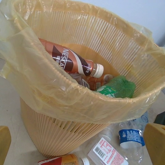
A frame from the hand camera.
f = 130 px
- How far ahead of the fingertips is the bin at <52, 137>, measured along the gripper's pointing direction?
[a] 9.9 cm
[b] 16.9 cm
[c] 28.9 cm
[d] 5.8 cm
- a
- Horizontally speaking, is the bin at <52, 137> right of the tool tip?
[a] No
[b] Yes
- a
